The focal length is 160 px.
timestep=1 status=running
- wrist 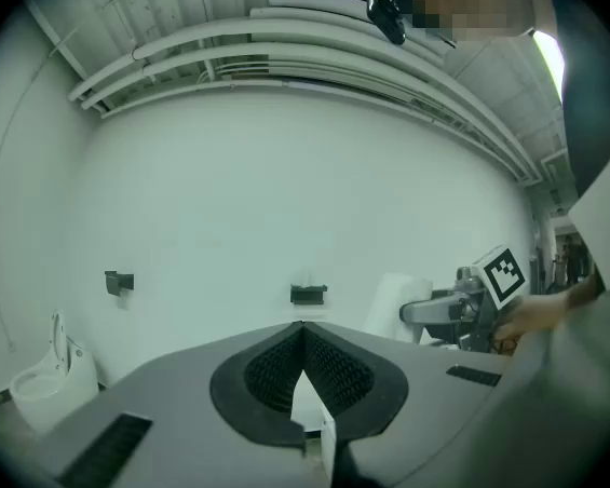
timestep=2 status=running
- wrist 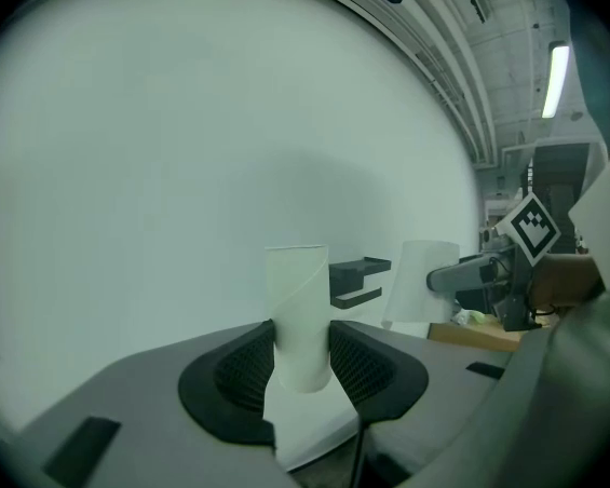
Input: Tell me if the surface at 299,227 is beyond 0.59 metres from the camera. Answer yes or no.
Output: no
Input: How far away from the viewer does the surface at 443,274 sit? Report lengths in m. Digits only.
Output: 0.159
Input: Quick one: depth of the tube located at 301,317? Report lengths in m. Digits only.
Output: 0.092
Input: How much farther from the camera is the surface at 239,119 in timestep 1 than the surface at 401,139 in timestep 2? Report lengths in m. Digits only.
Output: 0.370
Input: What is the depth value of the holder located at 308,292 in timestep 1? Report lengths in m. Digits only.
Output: 0.843
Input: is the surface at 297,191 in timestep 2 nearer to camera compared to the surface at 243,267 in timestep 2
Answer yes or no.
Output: no
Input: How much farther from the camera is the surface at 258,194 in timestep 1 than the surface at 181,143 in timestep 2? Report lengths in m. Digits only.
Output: 0.665
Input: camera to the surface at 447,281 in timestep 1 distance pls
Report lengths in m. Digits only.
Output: 1.051
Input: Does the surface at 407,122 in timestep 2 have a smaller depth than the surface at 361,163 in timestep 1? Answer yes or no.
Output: yes
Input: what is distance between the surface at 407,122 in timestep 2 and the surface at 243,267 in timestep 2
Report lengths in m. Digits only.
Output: 0.953
